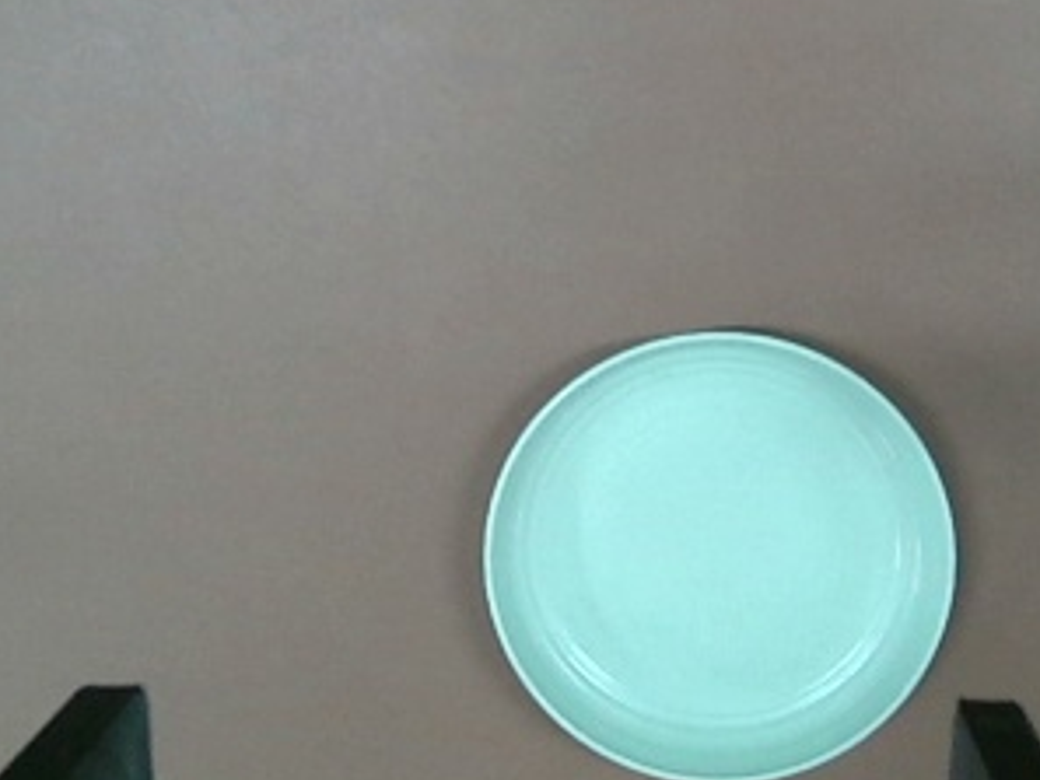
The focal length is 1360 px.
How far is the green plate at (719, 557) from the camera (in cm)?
57.7
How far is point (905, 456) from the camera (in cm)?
57.7
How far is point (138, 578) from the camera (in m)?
0.606
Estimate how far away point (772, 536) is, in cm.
59.4
